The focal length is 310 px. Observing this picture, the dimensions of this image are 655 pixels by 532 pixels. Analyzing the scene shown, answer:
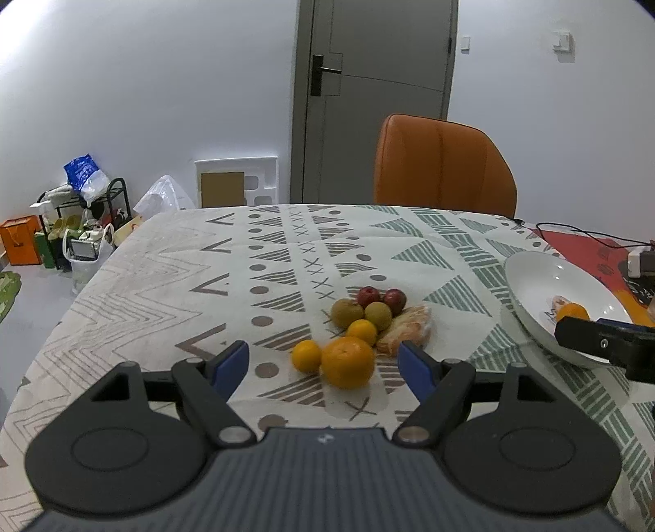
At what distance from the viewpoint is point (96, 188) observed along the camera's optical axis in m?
1.310

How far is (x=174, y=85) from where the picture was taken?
1256 millimetres

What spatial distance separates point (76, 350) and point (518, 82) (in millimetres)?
1565

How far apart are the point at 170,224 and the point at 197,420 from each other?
428mm

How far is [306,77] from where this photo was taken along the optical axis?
134.9 cm

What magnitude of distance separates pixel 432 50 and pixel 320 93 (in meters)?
0.724

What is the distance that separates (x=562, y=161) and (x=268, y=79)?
141.4 cm

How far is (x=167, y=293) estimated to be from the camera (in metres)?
0.286

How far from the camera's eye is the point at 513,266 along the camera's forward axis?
319 mm

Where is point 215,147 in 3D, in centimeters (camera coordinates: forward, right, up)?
(149.5, -60.1, 69.1)

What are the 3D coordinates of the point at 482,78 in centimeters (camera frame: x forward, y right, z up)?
(115.3, 79.5, 98.7)

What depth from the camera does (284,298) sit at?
0.290 meters

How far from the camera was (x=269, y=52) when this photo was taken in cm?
125.4

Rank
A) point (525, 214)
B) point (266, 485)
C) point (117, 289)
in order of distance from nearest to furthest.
point (266, 485)
point (117, 289)
point (525, 214)

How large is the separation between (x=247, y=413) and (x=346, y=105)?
5.344 ft

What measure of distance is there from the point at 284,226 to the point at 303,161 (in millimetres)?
1310

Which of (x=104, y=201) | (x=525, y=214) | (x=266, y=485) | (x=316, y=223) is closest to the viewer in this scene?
(x=266, y=485)

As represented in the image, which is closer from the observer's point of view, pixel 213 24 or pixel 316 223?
pixel 316 223

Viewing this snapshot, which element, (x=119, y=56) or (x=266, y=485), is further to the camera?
(x=119, y=56)

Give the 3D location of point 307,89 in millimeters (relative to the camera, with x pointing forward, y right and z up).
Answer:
(1390, -92, 969)

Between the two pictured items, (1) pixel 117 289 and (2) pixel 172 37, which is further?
(2) pixel 172 37

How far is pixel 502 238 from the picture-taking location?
45.3 centimetres

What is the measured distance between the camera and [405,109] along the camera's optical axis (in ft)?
4.950
